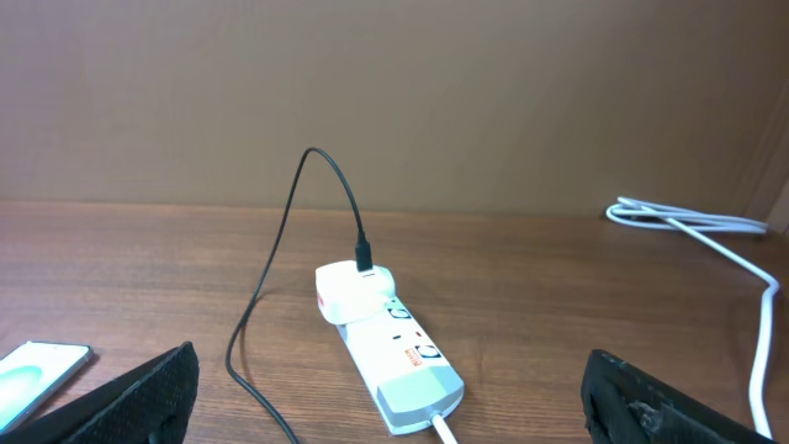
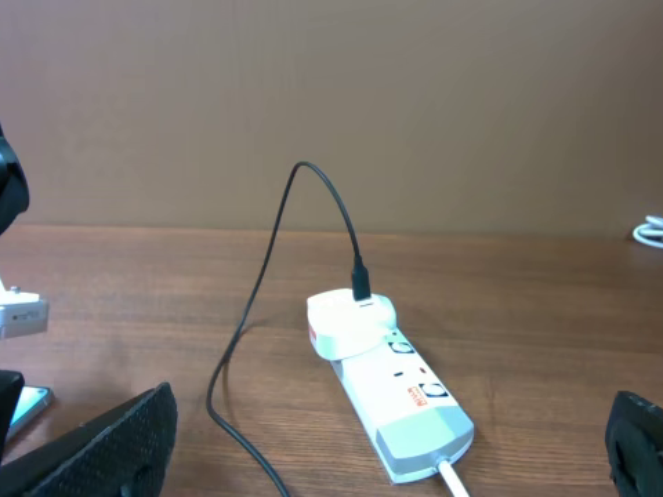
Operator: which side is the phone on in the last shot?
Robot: left
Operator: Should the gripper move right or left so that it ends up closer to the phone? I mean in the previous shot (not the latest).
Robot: left
